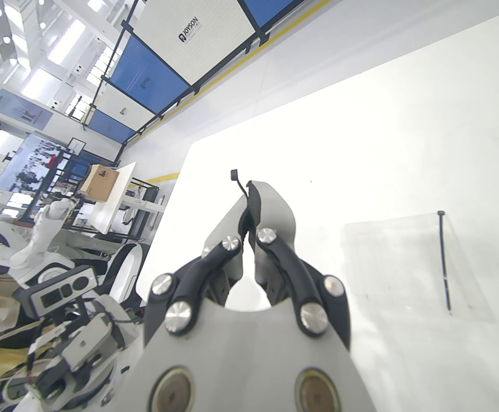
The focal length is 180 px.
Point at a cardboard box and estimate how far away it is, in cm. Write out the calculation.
Position in the image: (98, 185)
Endpoints: (91, 200), (105, 166)
Apparent span = √((105 - 91)² + (200 - 166)²) = 37 px
Actual span ≈ 28.2 cm
Distance = focal length · actual span / apparent span = 180 · 28.2 / 37 = 137.2 cm
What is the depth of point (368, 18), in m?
1.180
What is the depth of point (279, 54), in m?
1.671
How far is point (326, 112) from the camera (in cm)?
35.6
